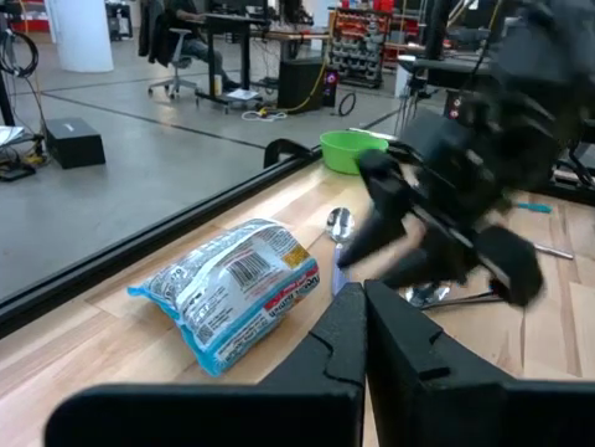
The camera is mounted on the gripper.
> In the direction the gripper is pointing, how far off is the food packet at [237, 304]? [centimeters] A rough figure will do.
16 cm
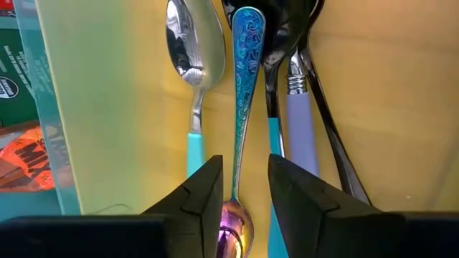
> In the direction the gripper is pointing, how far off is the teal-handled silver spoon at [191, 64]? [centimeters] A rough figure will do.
4 cm
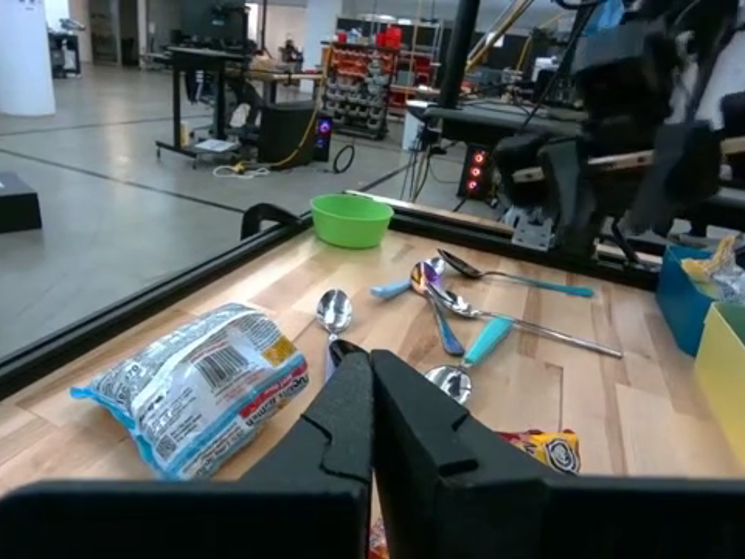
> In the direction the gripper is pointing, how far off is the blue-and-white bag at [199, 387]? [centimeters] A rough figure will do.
17 cm
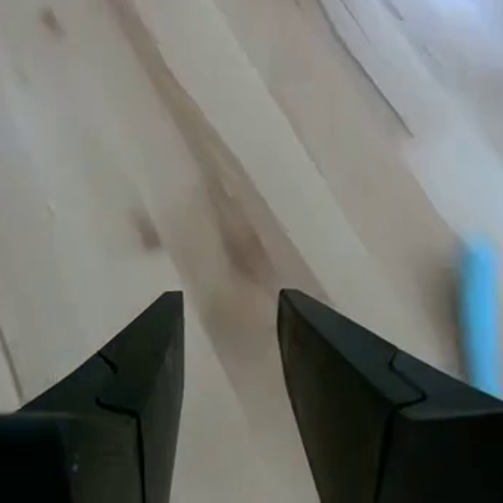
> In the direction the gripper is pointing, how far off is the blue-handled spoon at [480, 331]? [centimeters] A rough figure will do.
10 cm
